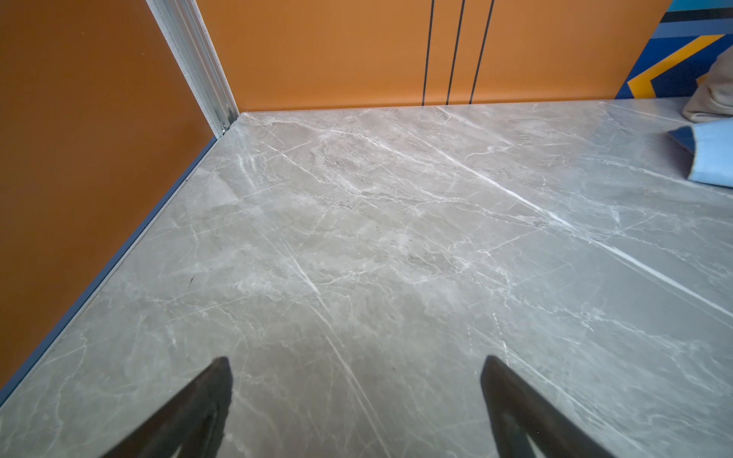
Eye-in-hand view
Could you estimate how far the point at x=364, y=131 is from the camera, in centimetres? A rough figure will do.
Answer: About 34 centimetres.
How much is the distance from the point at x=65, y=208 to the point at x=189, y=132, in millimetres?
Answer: Approximately 188 millimetres.
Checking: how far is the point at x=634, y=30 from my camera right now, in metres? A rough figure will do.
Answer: Roughly 0.32 metres.
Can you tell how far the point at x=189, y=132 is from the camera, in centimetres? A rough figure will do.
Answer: It's about 39 centimetres away.
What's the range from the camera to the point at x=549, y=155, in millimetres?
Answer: Close to 277 millimetres.
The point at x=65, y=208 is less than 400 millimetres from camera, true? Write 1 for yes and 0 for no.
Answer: 1
